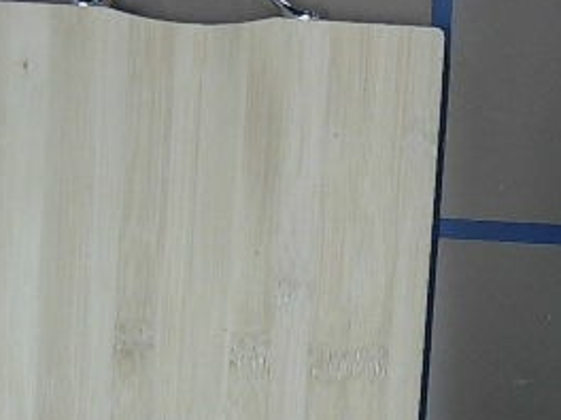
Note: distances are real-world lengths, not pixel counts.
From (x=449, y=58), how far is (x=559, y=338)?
0.15m

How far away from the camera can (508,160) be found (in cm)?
46.7

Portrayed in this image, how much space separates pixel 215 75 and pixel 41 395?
7.09 inches

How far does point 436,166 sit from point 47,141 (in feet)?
0.62

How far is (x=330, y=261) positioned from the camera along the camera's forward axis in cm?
47.5

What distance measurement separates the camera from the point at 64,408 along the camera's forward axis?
494 millimetres

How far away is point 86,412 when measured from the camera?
1.618 ft

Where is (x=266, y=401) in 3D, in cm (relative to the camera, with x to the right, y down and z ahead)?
(-0.7, 9.5, 48.2)

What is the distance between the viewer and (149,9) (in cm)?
48.5

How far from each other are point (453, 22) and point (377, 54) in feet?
0.13

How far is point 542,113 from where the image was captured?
0.46m

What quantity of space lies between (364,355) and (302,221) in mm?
72

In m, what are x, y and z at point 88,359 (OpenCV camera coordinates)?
(-0.094, 0.074, 0.491)

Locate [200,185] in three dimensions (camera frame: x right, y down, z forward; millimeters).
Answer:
(-38, -12, 481)

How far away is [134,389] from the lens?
48.9 cm

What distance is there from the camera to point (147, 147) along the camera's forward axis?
1.585ft

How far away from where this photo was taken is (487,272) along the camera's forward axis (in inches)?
18.56

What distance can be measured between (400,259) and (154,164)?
0.13 meters
